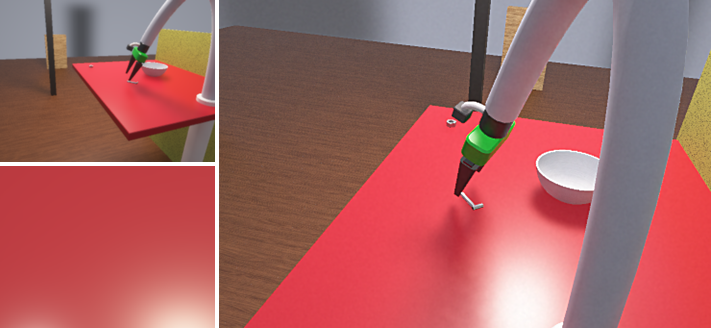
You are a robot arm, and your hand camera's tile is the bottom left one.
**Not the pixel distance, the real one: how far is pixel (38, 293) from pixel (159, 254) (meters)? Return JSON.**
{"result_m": 0.100}

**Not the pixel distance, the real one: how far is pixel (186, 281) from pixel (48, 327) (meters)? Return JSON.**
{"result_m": 0.111}

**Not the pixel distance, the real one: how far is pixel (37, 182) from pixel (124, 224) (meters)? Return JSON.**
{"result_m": 0.079}

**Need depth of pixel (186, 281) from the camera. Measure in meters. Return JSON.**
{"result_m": 0.205}

